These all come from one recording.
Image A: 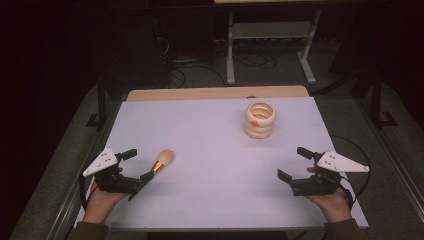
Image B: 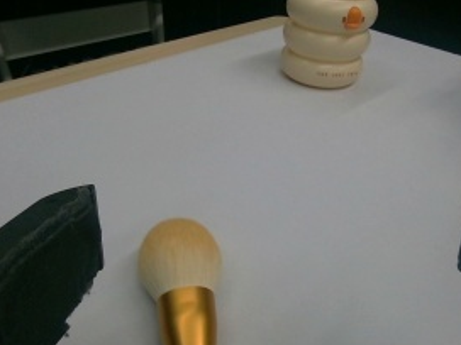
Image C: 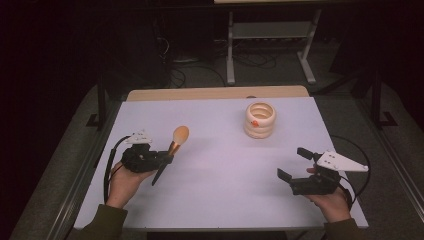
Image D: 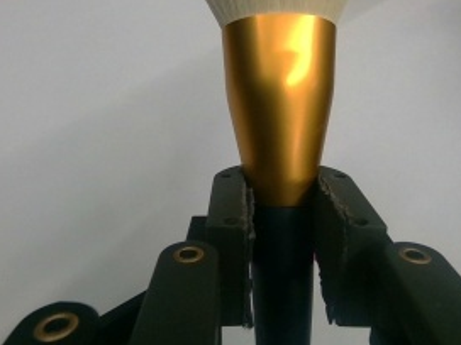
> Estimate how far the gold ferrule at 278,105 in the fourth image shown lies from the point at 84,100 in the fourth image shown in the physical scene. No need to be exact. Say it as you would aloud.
eight inches
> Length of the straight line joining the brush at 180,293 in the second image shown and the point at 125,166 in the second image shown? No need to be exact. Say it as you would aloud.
six inches
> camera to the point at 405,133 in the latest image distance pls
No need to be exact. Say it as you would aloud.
ten inches
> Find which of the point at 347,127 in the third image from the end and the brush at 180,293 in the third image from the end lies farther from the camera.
the point at 347,127 in the third image from the end
